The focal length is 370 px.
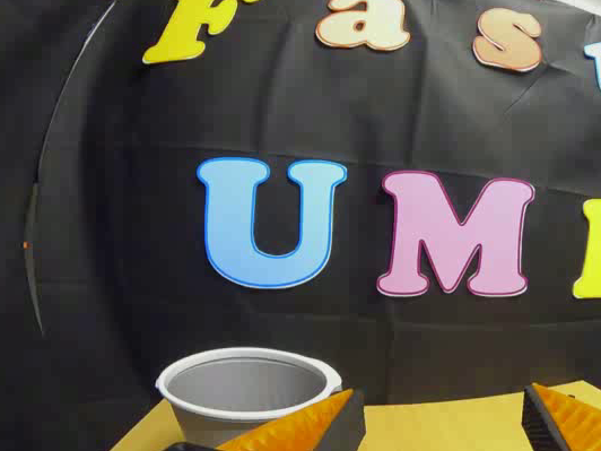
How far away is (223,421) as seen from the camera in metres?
0.28

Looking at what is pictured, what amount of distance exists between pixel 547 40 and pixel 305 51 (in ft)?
2.08

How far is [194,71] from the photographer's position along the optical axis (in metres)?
0.80

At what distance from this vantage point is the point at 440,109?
0.70 meters

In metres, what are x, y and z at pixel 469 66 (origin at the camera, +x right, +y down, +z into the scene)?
(0.357, -0.434, 0.702)

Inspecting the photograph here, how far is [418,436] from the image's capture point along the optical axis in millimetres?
533

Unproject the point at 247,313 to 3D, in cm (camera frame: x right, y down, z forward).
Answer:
(-12.0, 20.3, 74.3)

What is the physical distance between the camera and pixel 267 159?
2.441 feet

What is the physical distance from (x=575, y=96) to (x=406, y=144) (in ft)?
1.57

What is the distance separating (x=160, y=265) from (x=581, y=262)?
37.69 inches

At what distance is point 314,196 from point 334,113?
204 mm

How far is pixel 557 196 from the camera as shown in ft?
2.15

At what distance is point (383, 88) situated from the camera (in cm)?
72.2

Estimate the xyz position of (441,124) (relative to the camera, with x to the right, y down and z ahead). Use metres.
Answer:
(0.286, -0.249, 0.703)

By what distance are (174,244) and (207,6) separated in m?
0.70

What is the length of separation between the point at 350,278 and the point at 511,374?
448 mm

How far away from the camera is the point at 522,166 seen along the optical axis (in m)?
0.67

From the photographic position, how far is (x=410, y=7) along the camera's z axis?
0.72 metres
